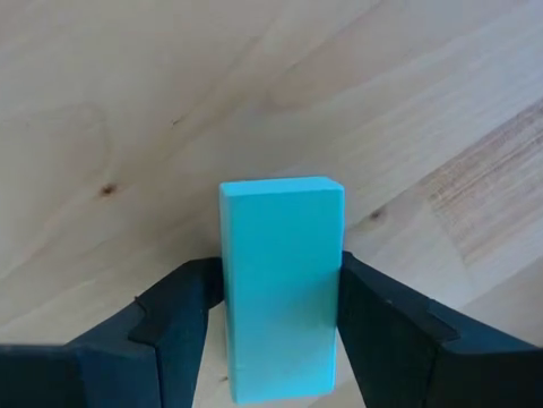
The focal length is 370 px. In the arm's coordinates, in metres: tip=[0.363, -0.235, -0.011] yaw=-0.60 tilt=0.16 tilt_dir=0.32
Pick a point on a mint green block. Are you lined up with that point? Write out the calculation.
Mint green block: pixel (281, 288)
Where the gripper would land: (264, 271)
Error right in the image ≈ 0.000 m
Error up in the image ≈ 0.004 m
Image right, in the arm's axes = (cos(yaw), sin(yaw)) = (cos(-0.60), sin(-0.60)) = (0.825, -0.565)
Image up, in the arm's axes = (-sin(yaw), cos(yaw)) = (0.565, 0.825)
Move = error right × image right + error up × image up = 0.000 × (0.825, -0.565) + 0.004 × (0.565, 0.825) = (0.002, 0.003) m
Goal = tip + move = (0.363, -0.235) + (0.002, 0.003) = (0.365, -0.232) m
Distance to move = √(0.002² + 0.003²) = 0.004 m
Lined up (within 0.02 m)? 0.004 < 0.02, so yes
